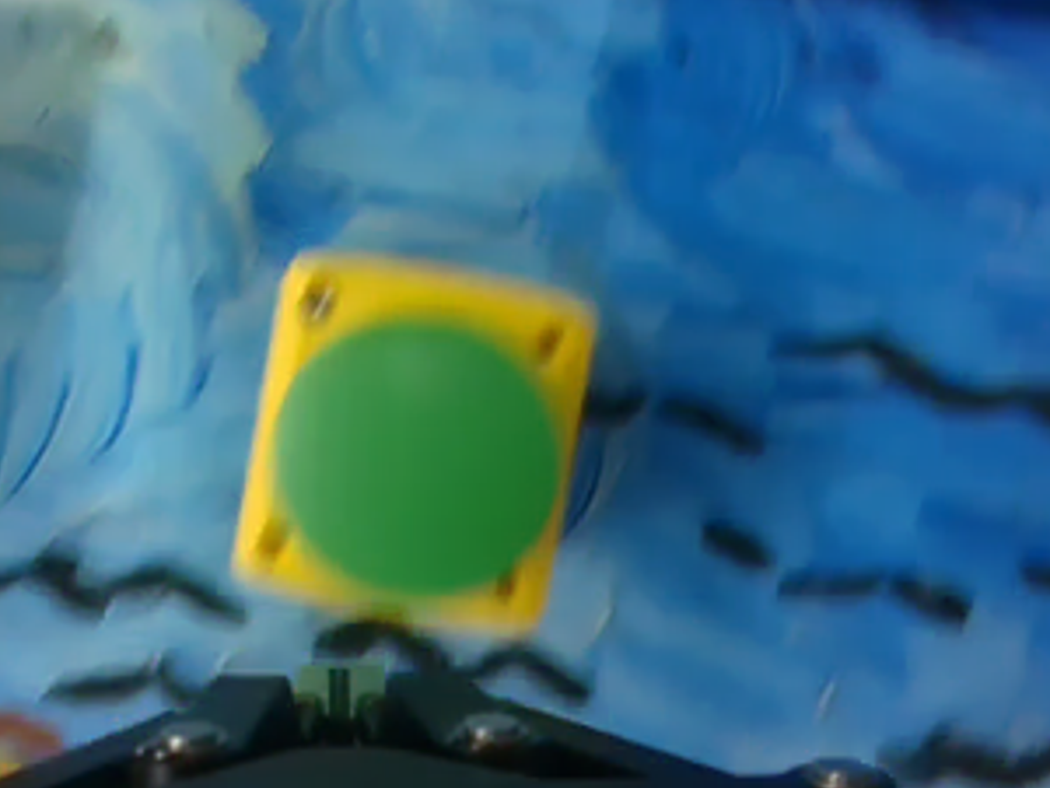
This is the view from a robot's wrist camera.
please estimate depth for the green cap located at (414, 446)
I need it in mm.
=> approximately 325 mm
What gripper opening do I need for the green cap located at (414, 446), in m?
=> approximately 0.059 m
